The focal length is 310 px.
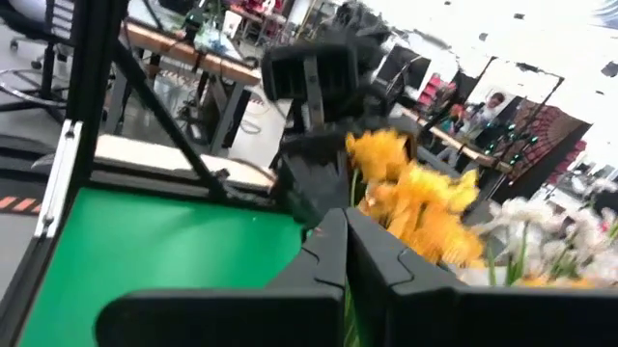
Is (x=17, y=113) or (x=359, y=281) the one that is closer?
(x=359, y=281)

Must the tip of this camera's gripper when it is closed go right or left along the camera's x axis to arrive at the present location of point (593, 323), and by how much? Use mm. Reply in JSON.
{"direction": "right", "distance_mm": 21}

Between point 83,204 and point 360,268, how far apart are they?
49.5cm

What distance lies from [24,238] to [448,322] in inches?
19.01

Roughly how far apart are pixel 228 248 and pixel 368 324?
0.453 meters

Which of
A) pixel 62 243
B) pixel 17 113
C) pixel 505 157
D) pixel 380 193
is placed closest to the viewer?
pixel 380 193

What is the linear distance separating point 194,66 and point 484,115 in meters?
3.364

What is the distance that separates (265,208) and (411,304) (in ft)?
1.921

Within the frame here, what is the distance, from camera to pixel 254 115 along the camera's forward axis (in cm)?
374.7

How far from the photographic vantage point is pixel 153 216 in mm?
487

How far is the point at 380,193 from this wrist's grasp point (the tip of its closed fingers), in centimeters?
7.4

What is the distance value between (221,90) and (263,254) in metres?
1.892

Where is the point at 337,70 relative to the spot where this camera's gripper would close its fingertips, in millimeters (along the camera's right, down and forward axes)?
(9, -88, 104)

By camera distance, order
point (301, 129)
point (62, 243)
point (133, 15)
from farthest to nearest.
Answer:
point (133, 15)
point (62, 243)
point (301, 129)

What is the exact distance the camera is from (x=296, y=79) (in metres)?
0.213

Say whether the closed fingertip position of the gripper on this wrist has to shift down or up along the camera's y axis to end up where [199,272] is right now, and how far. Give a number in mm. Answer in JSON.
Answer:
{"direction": "down", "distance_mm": 121}

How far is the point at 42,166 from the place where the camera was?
1.448 feet

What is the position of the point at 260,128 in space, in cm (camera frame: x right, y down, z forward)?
(-52.9, -48.3, 346.4)

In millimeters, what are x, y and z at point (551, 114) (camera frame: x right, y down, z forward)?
(2575, -615, 3276)

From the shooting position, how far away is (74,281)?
34.7 cm

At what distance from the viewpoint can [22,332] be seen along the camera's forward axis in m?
0.288

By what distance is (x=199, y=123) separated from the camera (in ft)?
7.620

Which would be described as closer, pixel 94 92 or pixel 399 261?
pixel 399 261

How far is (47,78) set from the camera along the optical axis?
72.49 inches

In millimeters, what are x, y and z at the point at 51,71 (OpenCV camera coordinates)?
(-1518, -596, 1836)

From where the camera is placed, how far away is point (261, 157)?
9.260 ft

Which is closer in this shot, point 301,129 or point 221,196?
point 301,129
